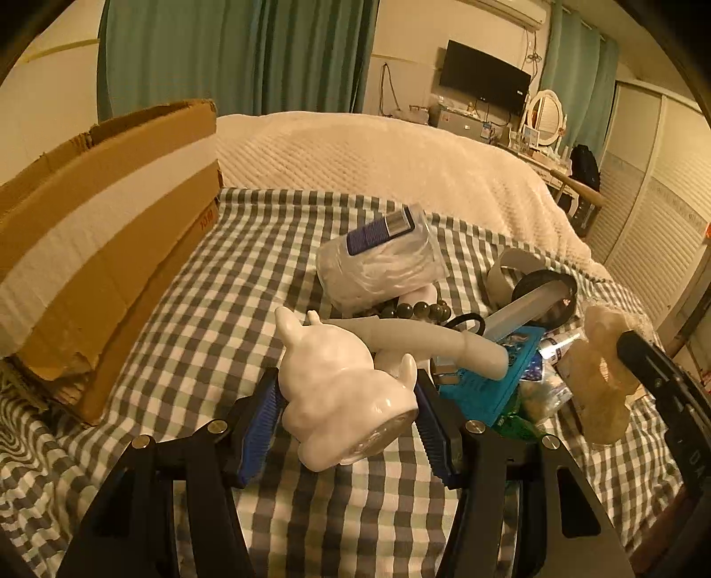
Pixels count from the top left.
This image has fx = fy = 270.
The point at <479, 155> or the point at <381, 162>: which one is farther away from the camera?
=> point at <479, 155>
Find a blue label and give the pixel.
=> <379, 232>
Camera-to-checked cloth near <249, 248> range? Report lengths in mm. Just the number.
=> 248
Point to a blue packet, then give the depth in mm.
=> <489, 387>, 146 millimetres
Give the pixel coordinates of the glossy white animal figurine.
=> <324, 355>
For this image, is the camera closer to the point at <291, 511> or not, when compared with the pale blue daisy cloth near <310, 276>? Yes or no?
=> pale blue daisy cloth not visible
